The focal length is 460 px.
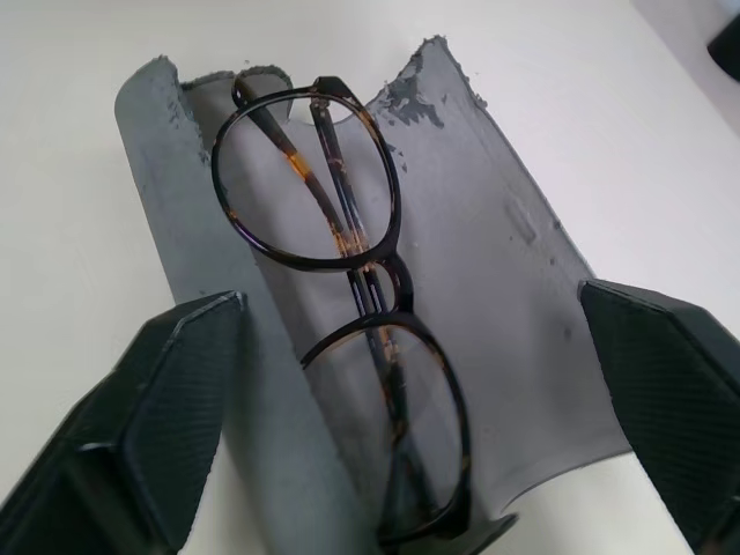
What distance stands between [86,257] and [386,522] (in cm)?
9.9

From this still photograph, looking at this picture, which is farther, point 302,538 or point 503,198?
point 503,198

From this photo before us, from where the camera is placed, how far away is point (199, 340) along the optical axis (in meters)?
0.075

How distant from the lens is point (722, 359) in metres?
0.062

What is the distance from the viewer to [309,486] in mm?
87

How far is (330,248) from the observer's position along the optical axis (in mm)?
130

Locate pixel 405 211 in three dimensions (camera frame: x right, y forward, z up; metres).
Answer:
(0.014, 0.146, 0.021)

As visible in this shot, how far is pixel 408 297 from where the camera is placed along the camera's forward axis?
132 mm

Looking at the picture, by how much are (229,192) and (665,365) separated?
10.5cm

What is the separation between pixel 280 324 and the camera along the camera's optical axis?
97 mm

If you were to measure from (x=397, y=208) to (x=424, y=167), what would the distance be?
19 mm

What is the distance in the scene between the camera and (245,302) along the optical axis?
9.9 cm

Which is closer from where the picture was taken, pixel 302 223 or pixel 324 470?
pixel 324 470

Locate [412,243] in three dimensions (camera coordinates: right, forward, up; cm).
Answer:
(1.6, 14.2, 1.1)

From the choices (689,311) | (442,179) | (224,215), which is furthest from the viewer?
(442,179)

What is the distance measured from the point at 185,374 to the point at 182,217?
5.0 centimetres

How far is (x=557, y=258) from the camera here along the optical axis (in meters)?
0.117

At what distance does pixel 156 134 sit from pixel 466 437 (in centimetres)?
10.9

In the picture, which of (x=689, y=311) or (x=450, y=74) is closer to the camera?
(x=689, y=311)

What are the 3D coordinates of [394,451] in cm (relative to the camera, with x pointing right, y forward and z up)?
(0.8, 11.4, -4.4)

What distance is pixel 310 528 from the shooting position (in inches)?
3.36

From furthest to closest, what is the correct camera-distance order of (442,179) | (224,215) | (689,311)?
(442,179) → (224,215) → (689,311)

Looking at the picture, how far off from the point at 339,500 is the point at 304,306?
0.173 ft
